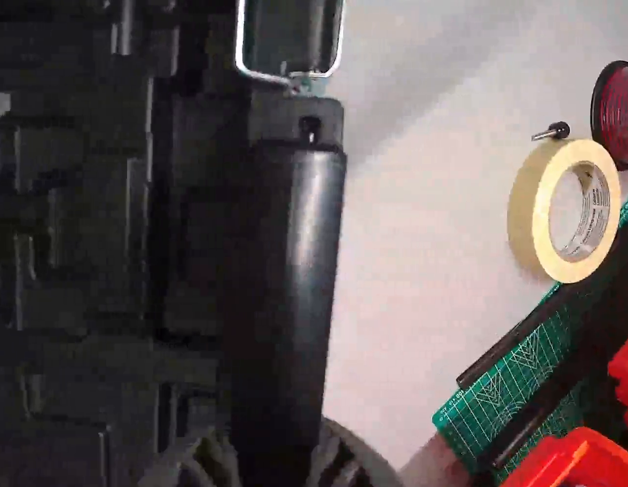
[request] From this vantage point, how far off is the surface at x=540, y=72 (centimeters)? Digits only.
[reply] 37.6
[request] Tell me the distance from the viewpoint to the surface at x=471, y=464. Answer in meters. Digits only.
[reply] 0.406
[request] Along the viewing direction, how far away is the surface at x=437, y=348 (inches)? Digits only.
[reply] 14.5
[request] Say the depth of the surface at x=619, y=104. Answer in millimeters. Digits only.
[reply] 392
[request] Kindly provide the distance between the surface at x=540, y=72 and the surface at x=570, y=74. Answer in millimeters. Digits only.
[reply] 38
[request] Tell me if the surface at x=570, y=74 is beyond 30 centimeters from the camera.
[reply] yes
